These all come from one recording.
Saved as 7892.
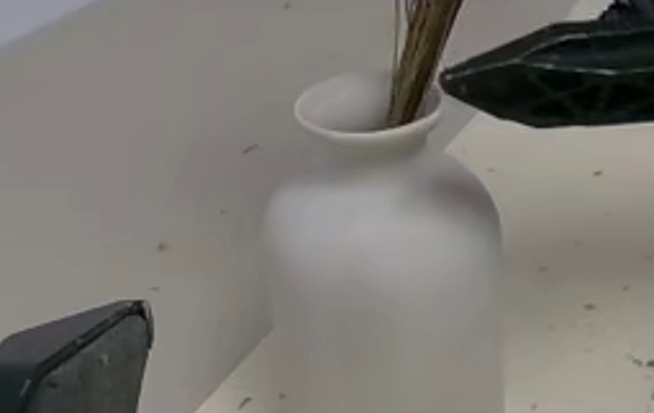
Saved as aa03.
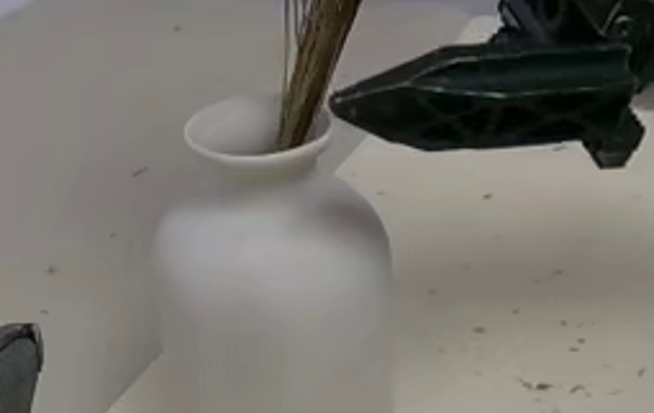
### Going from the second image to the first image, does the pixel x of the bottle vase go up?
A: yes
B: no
A

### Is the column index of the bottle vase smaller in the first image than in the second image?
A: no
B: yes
A

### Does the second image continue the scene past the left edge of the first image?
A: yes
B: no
B

